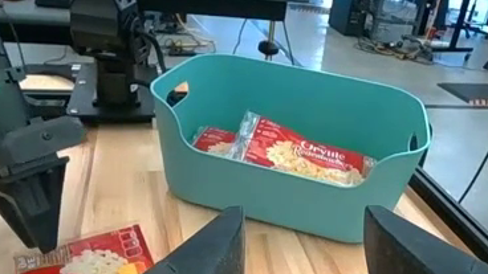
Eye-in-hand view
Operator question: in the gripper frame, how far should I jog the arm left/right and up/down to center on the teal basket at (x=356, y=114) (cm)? right 9.7 cm, down 9.3 cm
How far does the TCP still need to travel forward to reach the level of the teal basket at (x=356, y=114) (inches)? roughly 16.5 in
